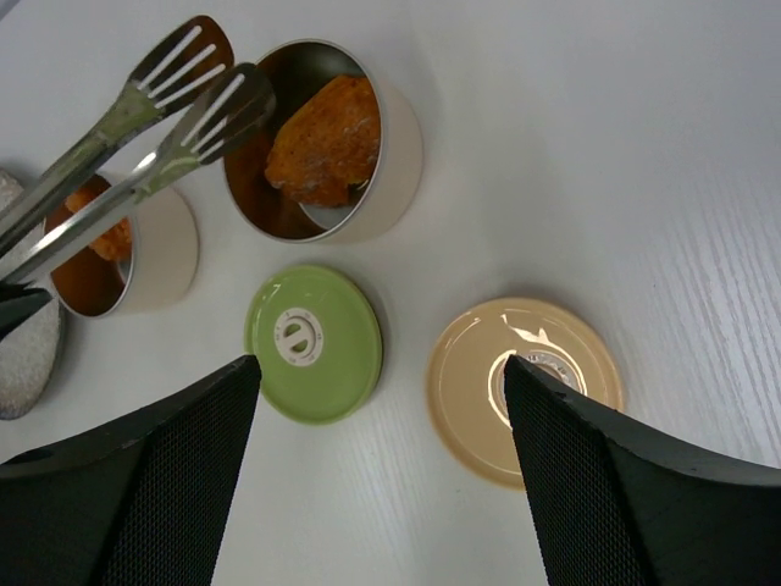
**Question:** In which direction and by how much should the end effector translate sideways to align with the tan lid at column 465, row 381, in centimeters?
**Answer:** 5.0 centimeters to the right

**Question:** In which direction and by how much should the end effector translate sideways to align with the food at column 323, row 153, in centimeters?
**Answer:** 3.5 centimeters to the left

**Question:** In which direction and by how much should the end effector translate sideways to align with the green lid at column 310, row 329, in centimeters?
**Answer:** 5.3 centimeters to the left

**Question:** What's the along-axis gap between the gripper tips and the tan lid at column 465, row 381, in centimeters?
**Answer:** approximately 6.9 centimeters

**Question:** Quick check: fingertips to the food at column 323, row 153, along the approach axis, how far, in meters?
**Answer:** approximately 0.167 meters

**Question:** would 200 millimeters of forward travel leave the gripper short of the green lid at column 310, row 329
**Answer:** no

